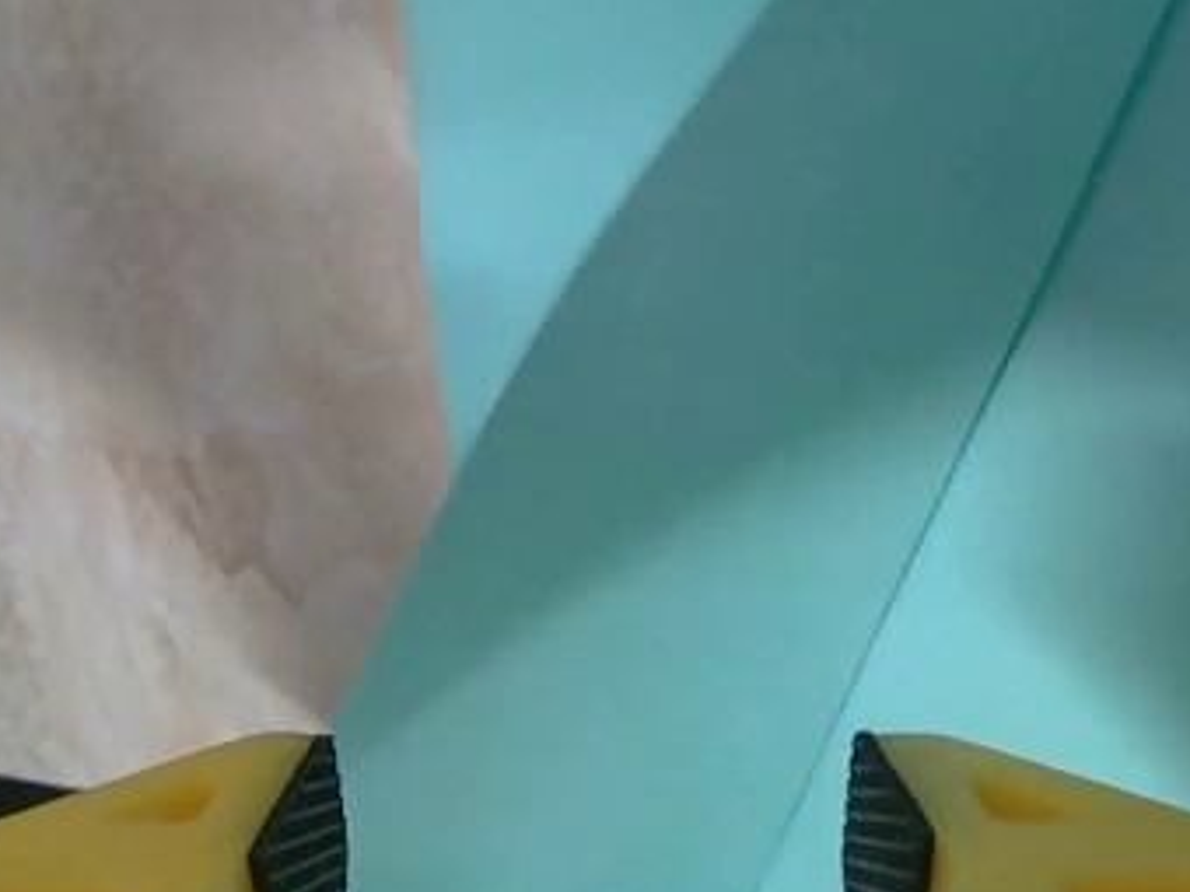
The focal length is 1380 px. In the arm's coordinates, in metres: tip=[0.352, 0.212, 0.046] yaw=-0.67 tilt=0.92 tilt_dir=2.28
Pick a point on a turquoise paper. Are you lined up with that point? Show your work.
Turquoise paper: pixel (607, 736)
Spot straight below the gripper: (922, 634)
Offset right in the picture ≈ -0.018 m
Offset up in the picture ≈ -0.012 m
Picture right, in the arm's axes = (cos(yaw), sin(yaw)) = (cos(-0.67), sin(-0.67)) = (0.784, -0.621)
Picture up, in the arm's axes = (-sin(yaw), cos(yaw)) = (0.621, 0.784)
Move = offset right * picture right + offset up * picture up = -0.018 * (0.784, -0.621) + (-0.012) * (0.621, 0.784) = (-0.022, 0.002) m
Target = tip + move = (0.352, 0.212) + (-0.022, 0.002) = (0.330, 0.214) m
Distance to move = sqrt((-0.022)^2 + 0.002^2) = 0.022 m
Lined up (within 0.02 m)? 0.022 >= 0.02, so no
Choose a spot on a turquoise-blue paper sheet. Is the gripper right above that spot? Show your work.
Turquoise-blue paper sheet: pixel (974, 180)
Spot straight below the gripper: (922, 634)
Offset right in the picture ≈ 0.005 m
Offset up in the picture ≈ 0.039 m
Picture right, in the arm's axes = (cos(yaw), sin(yaw)) = (cos(-0.67), sin(-0.67)) = (0.784, -0.621)
Picture up, in the arm's axes = (-sin(yaw), cos(yaw)) = (0.621, 0.784)
Move = offset right * picture right + offset up * picture up = 0.005 * (0.784, -0.621) + 0.039 * (0.621, 0.784) = (0.028, 0.027) m
Target = tip + move = (0.352, 0.212) + (0.028, 0.027) = (0.380, 0.239) m
Distance to move = sqrt(0.028^2 + 0.027^2) = 0.039 m
Lined up (within 0.02 m)? 0.039 >= 0.02, so no
